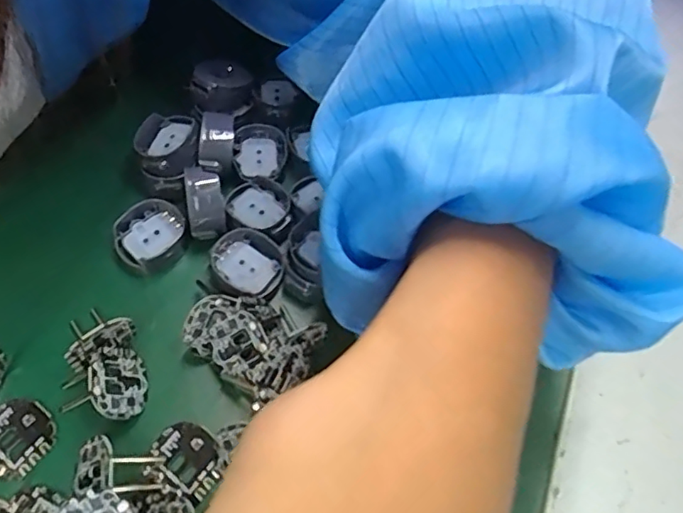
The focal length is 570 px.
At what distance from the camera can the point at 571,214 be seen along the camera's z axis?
11.9 centimetres

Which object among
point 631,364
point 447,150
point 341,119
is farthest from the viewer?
point 631,364

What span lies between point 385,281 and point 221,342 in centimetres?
8.1

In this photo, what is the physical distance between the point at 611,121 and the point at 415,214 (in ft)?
0.165

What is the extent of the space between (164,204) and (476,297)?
0.494ft

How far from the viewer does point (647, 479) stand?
0.693ft

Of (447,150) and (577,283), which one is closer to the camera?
(447,150)

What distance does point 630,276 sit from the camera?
14.1 centimetres

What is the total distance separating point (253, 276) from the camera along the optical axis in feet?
0.727

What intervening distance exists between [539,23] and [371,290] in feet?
0.273

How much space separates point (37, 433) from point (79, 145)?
11.9 cm

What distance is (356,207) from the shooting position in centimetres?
13.2

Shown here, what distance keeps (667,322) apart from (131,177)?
20.2cm

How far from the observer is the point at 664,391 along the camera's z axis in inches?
8.94

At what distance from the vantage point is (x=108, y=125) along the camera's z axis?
244 millimetres

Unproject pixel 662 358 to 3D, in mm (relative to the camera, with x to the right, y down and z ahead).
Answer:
(121, 37, 231)

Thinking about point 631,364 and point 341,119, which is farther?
point 631,364

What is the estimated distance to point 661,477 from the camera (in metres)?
0.211

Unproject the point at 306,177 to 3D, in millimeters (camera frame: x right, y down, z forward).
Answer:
(-16, -35, 246)

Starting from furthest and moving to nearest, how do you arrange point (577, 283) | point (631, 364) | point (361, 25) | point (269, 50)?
point (269, 50)
point (631, 364)
point (361, 25)
point (577, 283)

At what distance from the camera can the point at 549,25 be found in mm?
146

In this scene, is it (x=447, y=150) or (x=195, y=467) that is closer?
(x=447, y=150)

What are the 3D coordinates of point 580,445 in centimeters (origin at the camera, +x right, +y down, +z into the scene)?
(8.3, 6.5, 21.4)
